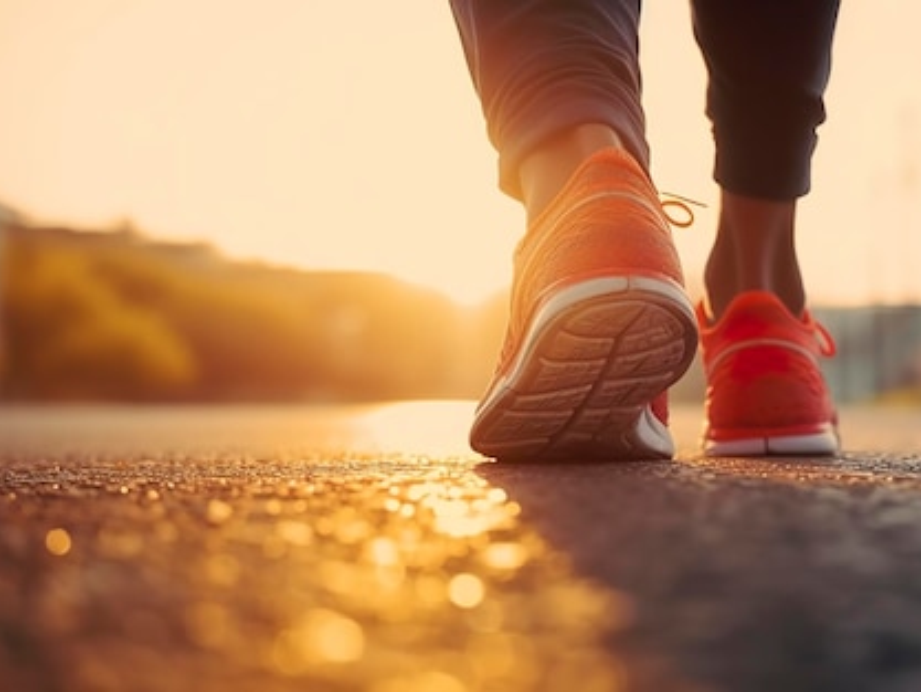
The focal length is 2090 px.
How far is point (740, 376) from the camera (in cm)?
144.2
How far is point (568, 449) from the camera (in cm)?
125.9
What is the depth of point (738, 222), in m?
1.479
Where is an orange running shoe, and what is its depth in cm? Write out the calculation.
Position in the image: (590, 326)
Endpoints: (562, 458), (628, 155)
Span in the image = sqrt((628 - 562)^2 + (458 - 155)^2) = 310 px
Real span ≈ 18.0 cm
Depth = focal length * real span / span in the image = 2090 * 18.0 / 310 = 121.4 cm
